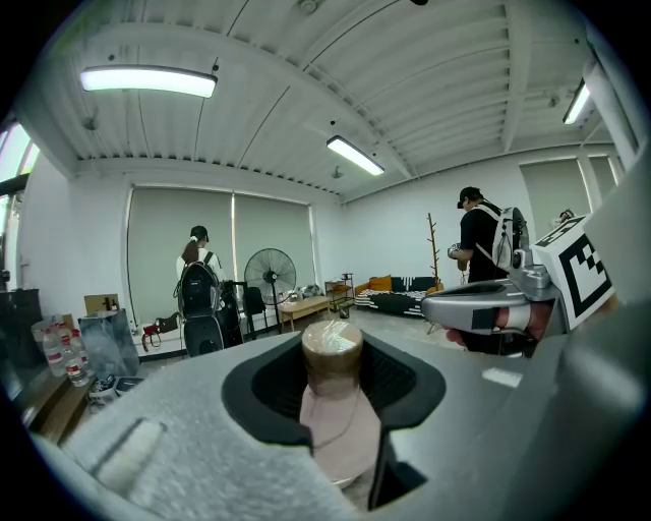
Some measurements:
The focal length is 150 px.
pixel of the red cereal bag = Not in the image
the standing fan at (269, 277) depth (from camera) (feet) = 7
